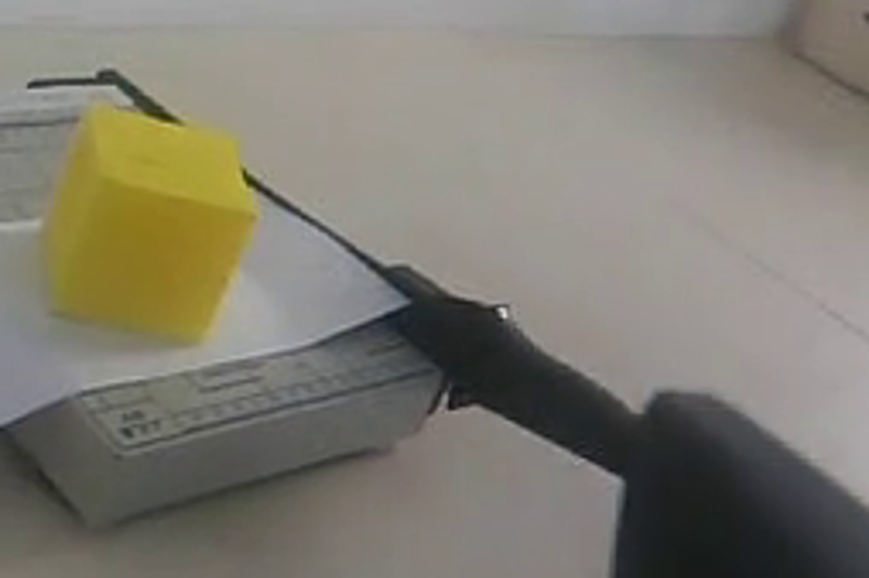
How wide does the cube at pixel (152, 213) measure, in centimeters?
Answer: The real width of the cube at pixel (152, 213) is roughly 7.4 centimeters.
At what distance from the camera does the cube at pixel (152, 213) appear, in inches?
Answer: Measured from the camera, the cube at pixel (152, 213) is 23.4 inches away.
